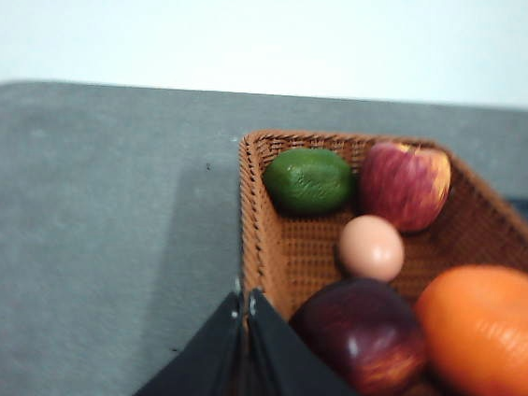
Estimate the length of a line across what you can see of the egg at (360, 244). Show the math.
Real size ≈ 4.7 cm
Edge pixels: (337, 240), (405, 254)
Size in the image = √((405 - 337)² + (254 - 240)²) = 69 px
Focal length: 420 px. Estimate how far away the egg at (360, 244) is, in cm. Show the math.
Distance from the camera = focal length × real size / size in the image = 420 × 4.7 / 69 = 28.6 cm
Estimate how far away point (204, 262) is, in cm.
33.1
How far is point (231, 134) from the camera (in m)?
0.563
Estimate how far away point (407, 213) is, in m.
0.337
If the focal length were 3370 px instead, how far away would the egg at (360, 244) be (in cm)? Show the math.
Distance from the camera = focal length × real size / size in the image = 3370 × 4.7 / 69 = 229.6 cm
